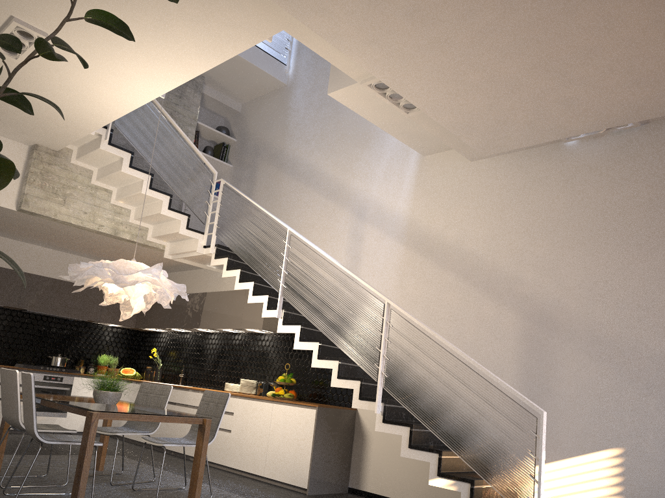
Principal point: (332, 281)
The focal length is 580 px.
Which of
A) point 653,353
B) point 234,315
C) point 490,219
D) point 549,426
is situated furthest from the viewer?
point 234,315

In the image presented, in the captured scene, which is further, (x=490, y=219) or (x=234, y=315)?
(x=234, y=315)

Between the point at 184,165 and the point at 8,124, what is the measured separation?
1969mm

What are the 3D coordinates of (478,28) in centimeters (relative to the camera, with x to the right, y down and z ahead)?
(94, -163, 371)

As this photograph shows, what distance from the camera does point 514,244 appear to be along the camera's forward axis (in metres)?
5.46

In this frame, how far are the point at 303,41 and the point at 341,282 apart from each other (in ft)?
7.39

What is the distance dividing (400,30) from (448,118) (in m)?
1.24

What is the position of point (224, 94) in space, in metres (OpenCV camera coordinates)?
(-1.72, -2.96, 9.14)

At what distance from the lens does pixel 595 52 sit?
12.5 feet

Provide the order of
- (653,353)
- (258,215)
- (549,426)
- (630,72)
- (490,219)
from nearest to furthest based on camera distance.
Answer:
1. (630,72)
2. (653,353)
3. (549,426)
4. (490,219)
5. (258,215)

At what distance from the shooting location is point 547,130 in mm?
4923

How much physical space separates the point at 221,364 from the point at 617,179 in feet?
18.4

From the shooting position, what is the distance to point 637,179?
15.8 feet

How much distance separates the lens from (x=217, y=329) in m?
7.97

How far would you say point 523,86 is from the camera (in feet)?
14.1

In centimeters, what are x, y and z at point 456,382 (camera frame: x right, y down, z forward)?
(97, 80, 449)

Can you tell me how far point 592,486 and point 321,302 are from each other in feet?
9.33

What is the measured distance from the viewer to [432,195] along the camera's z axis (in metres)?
6.27

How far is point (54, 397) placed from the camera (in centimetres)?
505

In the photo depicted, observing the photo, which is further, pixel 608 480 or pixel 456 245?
pixel 456 245

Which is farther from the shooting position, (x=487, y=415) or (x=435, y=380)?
(x=435, y=380)

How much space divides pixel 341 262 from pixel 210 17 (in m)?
3.47

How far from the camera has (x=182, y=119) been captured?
27.5 feet
